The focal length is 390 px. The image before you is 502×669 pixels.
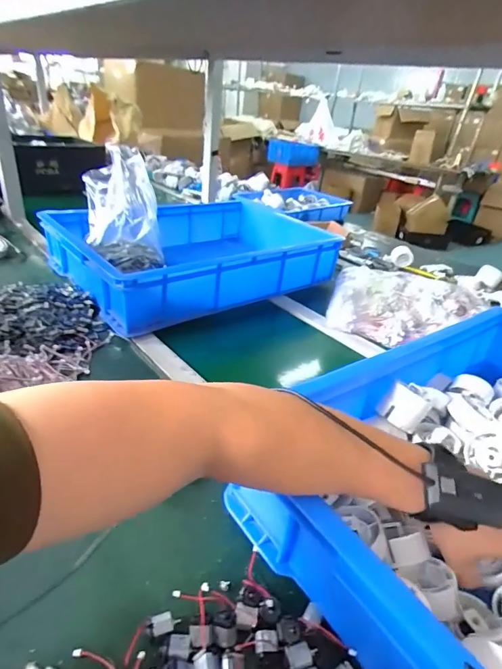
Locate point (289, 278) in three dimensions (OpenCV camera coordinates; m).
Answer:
(0.091, -0.132, 0.918)

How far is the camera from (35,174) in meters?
1.514

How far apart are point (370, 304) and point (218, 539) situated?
1.897ft

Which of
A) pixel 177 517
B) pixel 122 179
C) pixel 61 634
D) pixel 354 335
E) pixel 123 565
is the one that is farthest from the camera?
pixel 122 179

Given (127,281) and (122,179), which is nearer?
(127,281)

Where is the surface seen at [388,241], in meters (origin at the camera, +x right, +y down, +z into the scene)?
(0.535, -0.361, 1.523)

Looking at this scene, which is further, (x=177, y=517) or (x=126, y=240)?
(x=126, y=240)

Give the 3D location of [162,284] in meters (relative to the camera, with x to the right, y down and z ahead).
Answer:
(-0.154, -0.088, 0.683)

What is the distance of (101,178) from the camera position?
91.6 centimetres

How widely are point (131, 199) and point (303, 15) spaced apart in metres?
0.550

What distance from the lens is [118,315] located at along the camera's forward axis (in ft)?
2.289

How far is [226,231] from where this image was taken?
1241 millimetres

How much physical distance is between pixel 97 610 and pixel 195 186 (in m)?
1.859

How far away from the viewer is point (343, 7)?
737 mm

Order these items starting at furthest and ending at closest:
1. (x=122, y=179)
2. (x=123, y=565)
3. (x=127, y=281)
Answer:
(x=122, y=179) → (x=127, y=281) → (x=123, y=565)

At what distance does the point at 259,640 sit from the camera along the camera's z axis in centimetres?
32.8

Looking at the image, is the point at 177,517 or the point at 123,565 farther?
the point at 177,517

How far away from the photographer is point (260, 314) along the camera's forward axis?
0.902m

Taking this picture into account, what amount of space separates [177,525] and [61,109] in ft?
8.952

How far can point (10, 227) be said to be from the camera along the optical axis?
1104 mm

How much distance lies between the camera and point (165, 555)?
0.406 metres

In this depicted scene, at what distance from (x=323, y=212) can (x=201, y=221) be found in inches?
24.79

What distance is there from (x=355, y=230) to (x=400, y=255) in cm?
29.9
